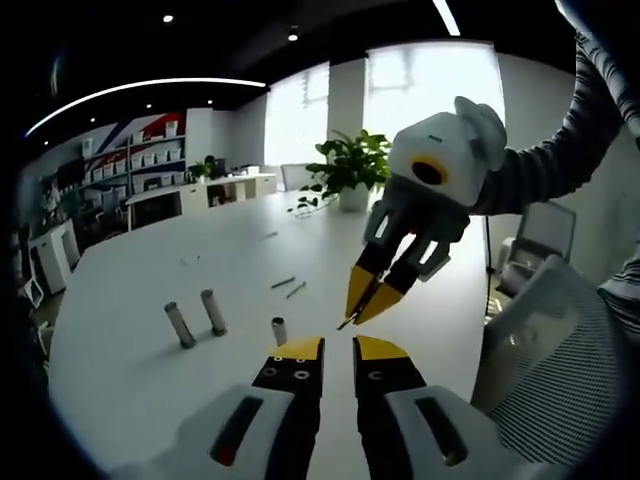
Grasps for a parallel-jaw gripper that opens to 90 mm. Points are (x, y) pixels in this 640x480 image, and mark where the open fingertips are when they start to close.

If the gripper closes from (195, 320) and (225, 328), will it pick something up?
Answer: No

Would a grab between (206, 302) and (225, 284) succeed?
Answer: No

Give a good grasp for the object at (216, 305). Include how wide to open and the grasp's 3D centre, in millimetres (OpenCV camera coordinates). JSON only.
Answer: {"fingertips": [[200, 316], [227, 307]], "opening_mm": 41, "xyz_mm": [-159, 89, 238]}

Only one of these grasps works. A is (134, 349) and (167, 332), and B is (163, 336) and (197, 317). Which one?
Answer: B

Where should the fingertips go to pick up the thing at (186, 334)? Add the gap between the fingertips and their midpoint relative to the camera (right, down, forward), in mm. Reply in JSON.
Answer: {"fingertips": [[166, 331], [192, 318]], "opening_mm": 42, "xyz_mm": [-197, 102, 202]}

